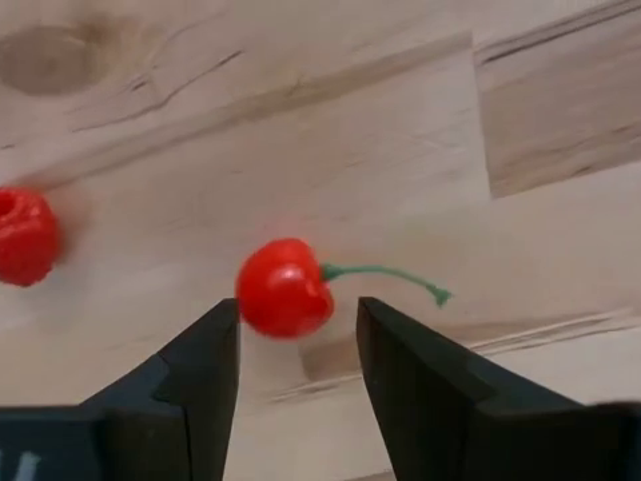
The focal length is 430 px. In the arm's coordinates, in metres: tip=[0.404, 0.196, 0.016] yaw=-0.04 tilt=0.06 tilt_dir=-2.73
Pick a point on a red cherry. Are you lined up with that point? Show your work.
Red cherry: at (283, 289)
Where the gripper would land: (305, 304)
Gap right in the image ~ -0.005 m
Gap up in the image ~ 0.004 m
Image right, in the arm's axes = (cos(yaw), sin(yaw)) = (cos(-0.04), sin(-0.04)) = (0.999, -0.040)
Image up, in the arm's axes = (-sin(yaw), cos(yaw)) = (0.040, 0.999)
Move = gap right * image right + gap up * image up = -0.005 * (0.999, -0.040) + 0.004 * (0.040, 0.999) = (-0.005, 0.004) m
Target = tip + move = (0.404, 0.196) + (-0.005, 0.004) = (0.399, 0.200) m
Distance to move = sqrt((-0.005)**2 + 0.004**2) = 0.006 m
Lined up (within 0.02 m)? 0.006 < 0.02, so yes
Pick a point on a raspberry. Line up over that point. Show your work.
Raspberry: at (7, 234)
Where the gripper would land: (305, 304)
Gap right in the image ~ -0.072 m
Gap up in the image ~ 0.020 m
Image right, in the arm's axes = (cos(yaw), sin(yaw)) = (cos(-0.04), sin(-0.04)) = (0.999, -0.040)
Image up, in the arm's axes = (-sin(yaw), cos(yaw)) = (0.040, 0.999)
Move = gap right * image right + gap up * image up = -0.072 * (0.999, -0.040) + 0.020 * (0.040, 0.999) = (-0.071, 0.023) m
Target = tip + move = (0.404, 0.196) + (-0.071, 0.023) = (0.333, 0.219) m
Distance to move = sqrt((-0.071)**2 + 0.023**2) = 0.075 m
Lined up before the move (within 0.02 m)? 0.075 >= 0.02, so no
